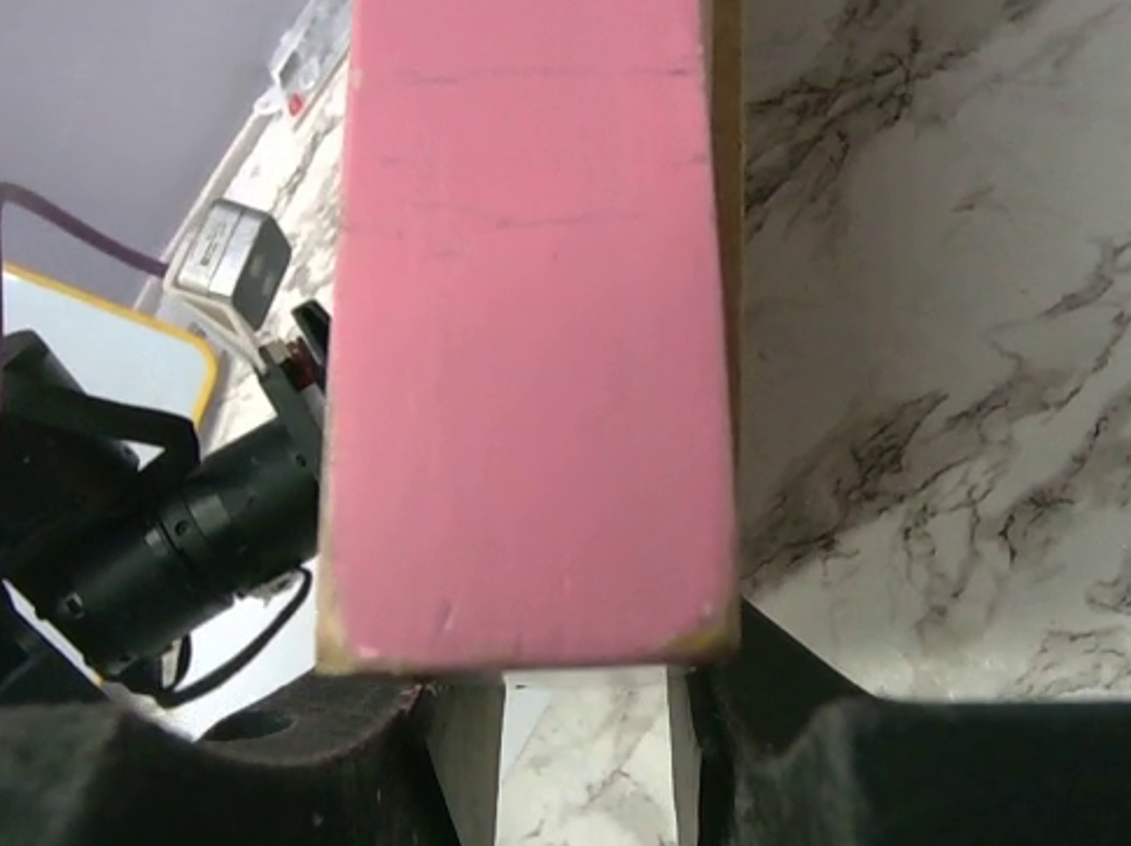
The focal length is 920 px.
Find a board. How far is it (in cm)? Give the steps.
Position in the image: (530, 516)
Edge pixels: (339, 269), (719, 269)
Size in the image = 719 - 339 = 380 px
True size ≈ 4.0 cm
Depth = focal length * true size / size in the image = 920 * 4.0 / 380 = 9.7 cm
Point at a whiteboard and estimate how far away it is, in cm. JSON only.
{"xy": [131, 360], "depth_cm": 63.6}
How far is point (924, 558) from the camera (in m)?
0.304
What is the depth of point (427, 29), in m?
0.105
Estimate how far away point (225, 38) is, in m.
0.661
